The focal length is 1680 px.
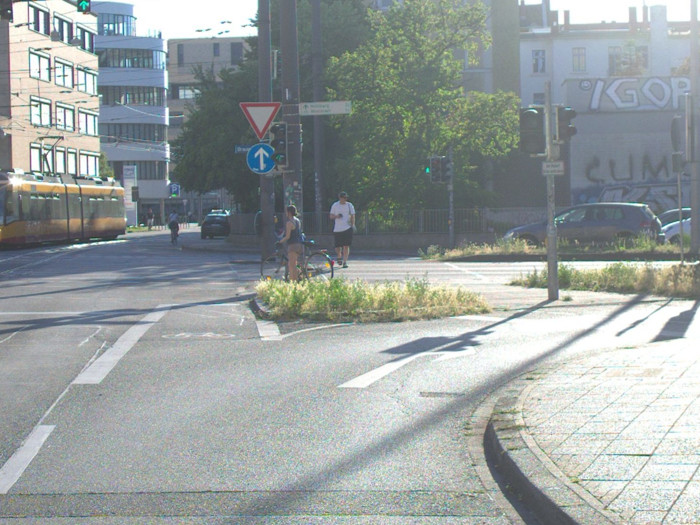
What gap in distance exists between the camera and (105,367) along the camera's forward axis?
1663 centimetres

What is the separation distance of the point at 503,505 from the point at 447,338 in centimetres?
1109

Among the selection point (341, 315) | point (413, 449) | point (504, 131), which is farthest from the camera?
point (504, 131)

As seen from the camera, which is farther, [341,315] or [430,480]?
[341,315]

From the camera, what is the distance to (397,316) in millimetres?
23285

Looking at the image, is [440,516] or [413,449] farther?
[413,449]

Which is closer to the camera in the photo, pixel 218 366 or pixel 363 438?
pixel 363 438

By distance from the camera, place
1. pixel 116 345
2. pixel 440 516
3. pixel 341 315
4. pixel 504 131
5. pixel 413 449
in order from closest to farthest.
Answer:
pixel 440 516
pixel 413 449
pixel 116 345
pixel 341 315
pixel 504 131

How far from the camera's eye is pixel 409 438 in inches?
458

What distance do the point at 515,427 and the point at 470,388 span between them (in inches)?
129

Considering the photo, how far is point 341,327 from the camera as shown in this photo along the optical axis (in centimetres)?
2208

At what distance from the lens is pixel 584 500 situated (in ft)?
27.8

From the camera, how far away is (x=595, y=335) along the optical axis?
2050 centimetres

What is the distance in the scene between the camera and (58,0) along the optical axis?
3430 centimetres

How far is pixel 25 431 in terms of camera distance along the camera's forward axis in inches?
465

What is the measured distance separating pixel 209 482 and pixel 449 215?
5015cm

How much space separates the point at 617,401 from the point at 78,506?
5.36 metres

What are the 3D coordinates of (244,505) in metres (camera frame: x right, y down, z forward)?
(-0.56, 1.27, 8.88)

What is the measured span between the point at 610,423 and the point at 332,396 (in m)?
3.26

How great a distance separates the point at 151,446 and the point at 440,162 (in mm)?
46809

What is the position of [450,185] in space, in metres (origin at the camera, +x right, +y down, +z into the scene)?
(3.51, -2.69, 58.84)

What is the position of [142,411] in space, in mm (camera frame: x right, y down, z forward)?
(-1607, 1154, 13029)

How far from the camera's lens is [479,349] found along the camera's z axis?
18.6 m
